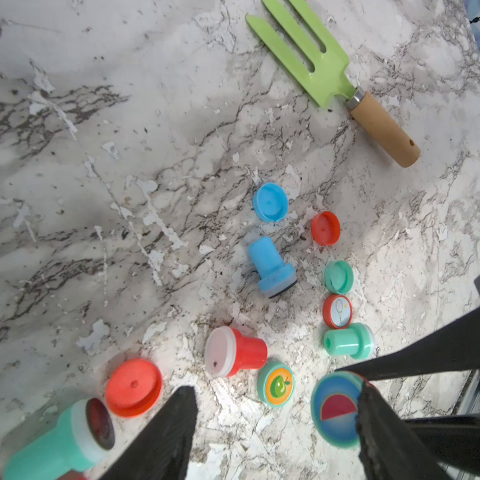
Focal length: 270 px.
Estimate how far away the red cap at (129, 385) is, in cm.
14.0
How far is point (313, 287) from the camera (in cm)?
21.7
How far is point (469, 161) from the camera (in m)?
0.390
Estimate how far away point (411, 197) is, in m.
0.304
